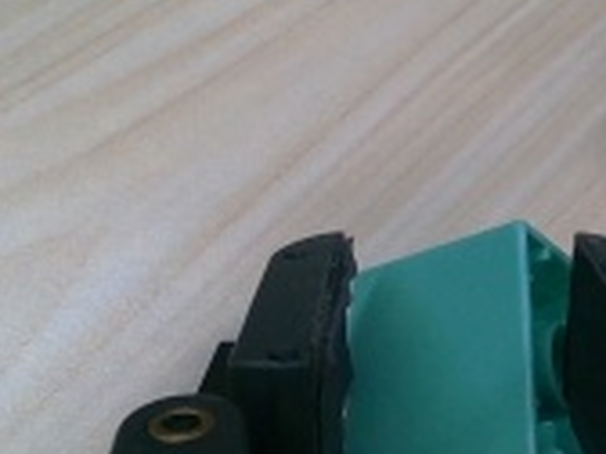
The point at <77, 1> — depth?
16.1cm.
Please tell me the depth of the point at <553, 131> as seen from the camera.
14.3cm.
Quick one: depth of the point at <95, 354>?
12.6cm.
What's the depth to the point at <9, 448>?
12.0cm.
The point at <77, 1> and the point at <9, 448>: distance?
8.7cm.
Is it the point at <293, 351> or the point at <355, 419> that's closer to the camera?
The point at <293, 351>.
